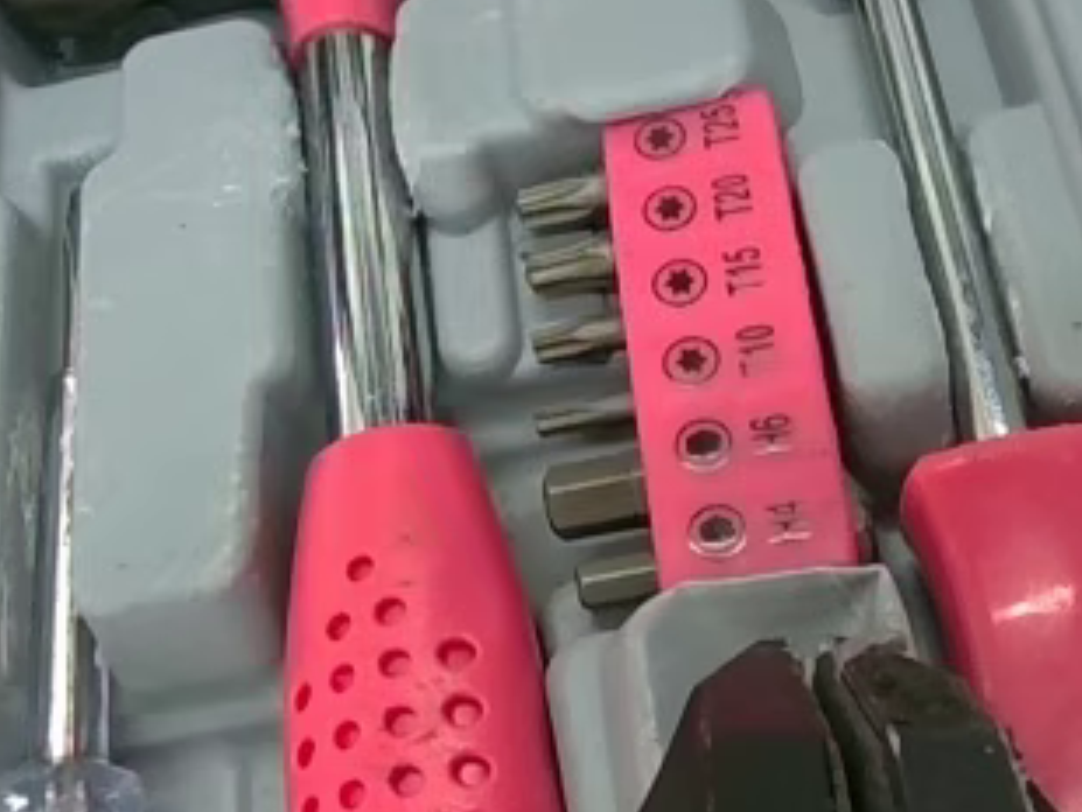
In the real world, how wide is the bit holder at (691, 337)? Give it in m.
approx. 0.016 metres
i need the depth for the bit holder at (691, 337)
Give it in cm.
approx. 11.7 centimetres
